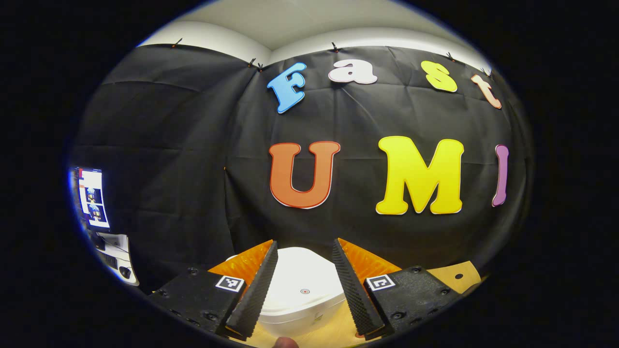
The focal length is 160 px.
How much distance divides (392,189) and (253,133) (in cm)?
68.2

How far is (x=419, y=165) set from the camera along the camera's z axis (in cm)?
42.1

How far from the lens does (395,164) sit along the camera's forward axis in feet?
1.496

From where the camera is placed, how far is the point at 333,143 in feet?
1.831

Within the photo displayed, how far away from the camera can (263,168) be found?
682 mm

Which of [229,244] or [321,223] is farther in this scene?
[229,244]

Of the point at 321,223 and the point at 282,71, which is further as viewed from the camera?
the point at 282,71

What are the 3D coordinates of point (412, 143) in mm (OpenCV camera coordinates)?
(351, -135, 431)

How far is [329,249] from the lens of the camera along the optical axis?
542mm

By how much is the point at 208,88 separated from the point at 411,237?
4.133 ft

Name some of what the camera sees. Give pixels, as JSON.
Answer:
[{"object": "white desktop garbage bin", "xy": [302, 290]}, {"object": "monitor", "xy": [92, 198]}]

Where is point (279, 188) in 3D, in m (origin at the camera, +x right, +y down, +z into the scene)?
(-0.126, 0.046, 0.641)

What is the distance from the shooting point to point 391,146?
46.2cm

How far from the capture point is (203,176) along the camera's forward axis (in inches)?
25.56

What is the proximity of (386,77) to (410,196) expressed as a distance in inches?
22.57

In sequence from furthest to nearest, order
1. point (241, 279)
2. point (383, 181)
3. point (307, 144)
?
point (307, 144), point (383, 181), point (241, 279)

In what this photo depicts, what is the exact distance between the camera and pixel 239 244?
0.727 m

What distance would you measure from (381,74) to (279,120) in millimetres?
550
